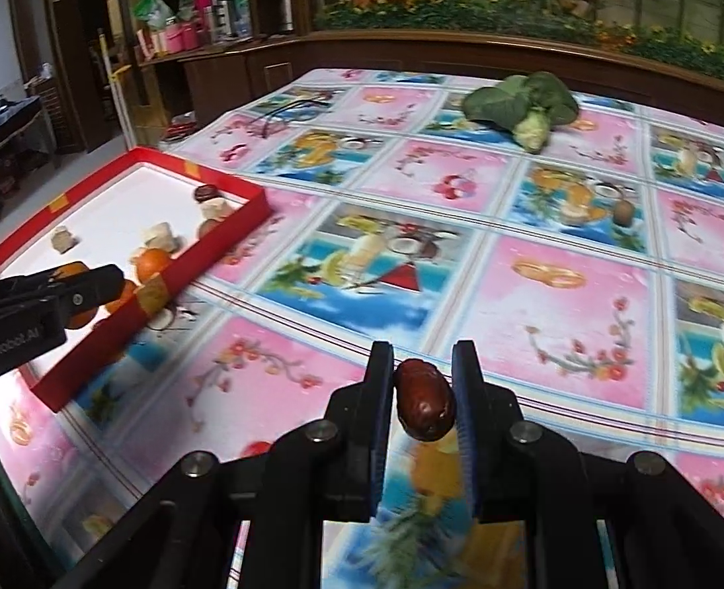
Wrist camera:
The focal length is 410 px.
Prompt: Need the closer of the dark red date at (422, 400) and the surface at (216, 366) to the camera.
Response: the dark red date at (422, 400)

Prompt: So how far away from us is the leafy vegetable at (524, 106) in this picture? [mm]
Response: 390 millimetres

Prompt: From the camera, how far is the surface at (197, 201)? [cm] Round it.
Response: 38 centimetres

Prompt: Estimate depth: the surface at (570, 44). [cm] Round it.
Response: 97 centimetres

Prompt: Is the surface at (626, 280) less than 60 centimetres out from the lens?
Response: yes

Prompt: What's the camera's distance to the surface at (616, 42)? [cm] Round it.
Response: 89 centimetres

